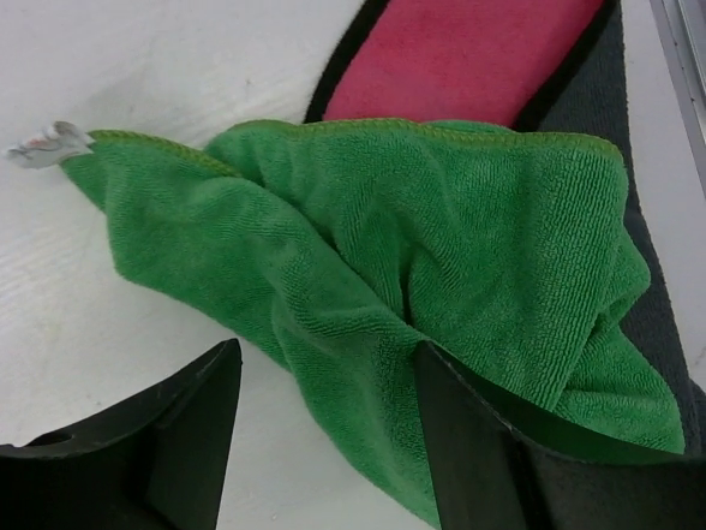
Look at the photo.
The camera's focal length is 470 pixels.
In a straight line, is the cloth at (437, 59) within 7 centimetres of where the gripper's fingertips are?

No

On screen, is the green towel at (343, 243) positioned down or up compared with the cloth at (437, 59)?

Down

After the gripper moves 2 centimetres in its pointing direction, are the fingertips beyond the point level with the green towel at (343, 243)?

No

